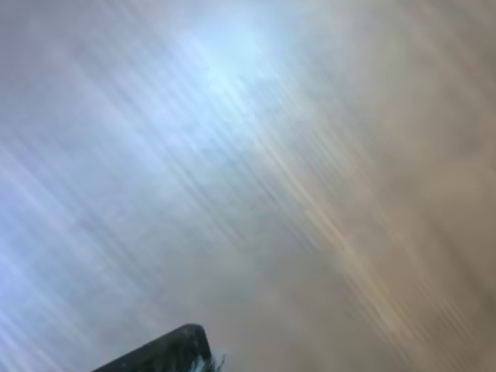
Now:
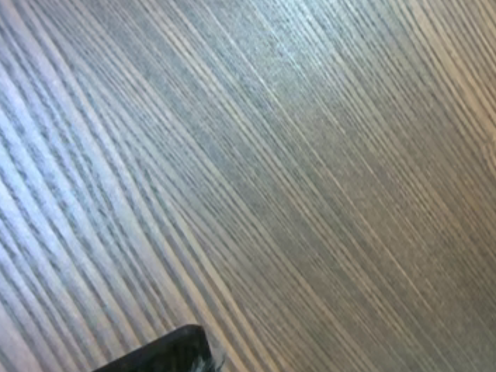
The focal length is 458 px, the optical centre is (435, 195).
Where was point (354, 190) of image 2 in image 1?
[206, 309]
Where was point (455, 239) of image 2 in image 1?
[310, 345]
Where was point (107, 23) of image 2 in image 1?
out of view
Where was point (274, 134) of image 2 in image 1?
[123, 263]
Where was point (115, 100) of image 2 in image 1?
out of view
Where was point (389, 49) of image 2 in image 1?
[237, 176]
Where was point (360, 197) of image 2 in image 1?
[212, 315]
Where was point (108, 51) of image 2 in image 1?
out of view
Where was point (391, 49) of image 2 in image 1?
[238, 176]
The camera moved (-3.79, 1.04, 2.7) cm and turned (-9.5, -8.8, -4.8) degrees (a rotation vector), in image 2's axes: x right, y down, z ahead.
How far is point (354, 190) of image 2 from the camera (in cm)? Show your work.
Match in image 1: (206, 309)
Lens distortion: small
With the camera's turn undone = (206, 309) rotated by (9.5, 8.8, 4.8) degrees = (288, 211)
Disparity in x = 288 − 354 = -66 px
Pixels from centre = 288 − 435 = -147 px
Depth = (focal length × move right − pixels from centre × move ahead) / disparity = (458 × (-3.79) − (-147) × 2.7) / (-66) = (-1735.82 − (-396.9)) / (-66) = -1338.92 / (-66) = 20.3 cm
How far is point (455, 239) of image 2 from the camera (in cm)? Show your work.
Match in image 1: (310, 345)
Lens distortion: small
With the camera's turn undone = (310, 345) rotated by (9.5, 8.8, 4.8) degrees = (378, 254)
Disparity in x = 378 − 455 = -77 px
Pixels from centre = 378 − 435 = -57 px
Depth = (focal length × move right − pixels from centre × move ahead) / disparity = (458 × (-3.79) − (-57) × 2.7) / (-77) = (-1735.82 − (-153.9)) / (-77) = -1581.92 / (-77) = 20.5 cm
